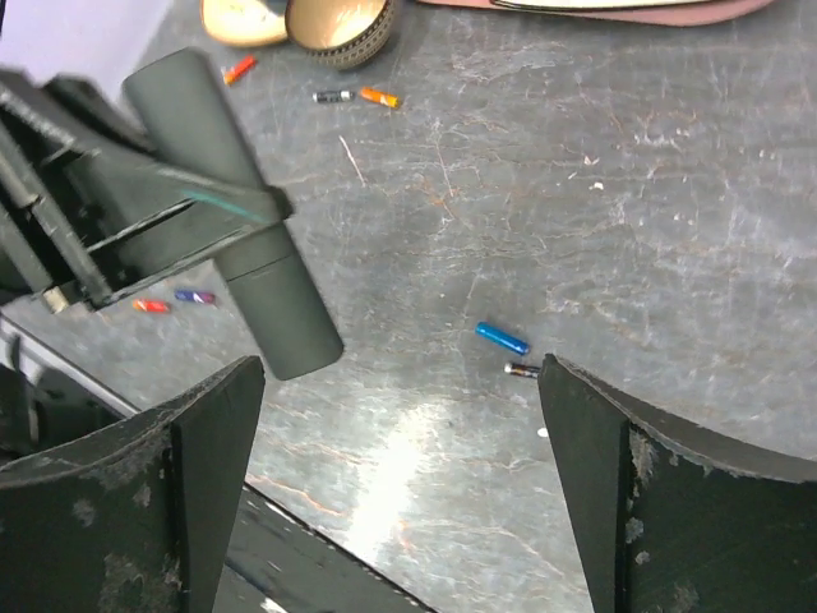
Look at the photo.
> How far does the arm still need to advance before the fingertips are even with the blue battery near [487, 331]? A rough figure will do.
~15 centimeters.
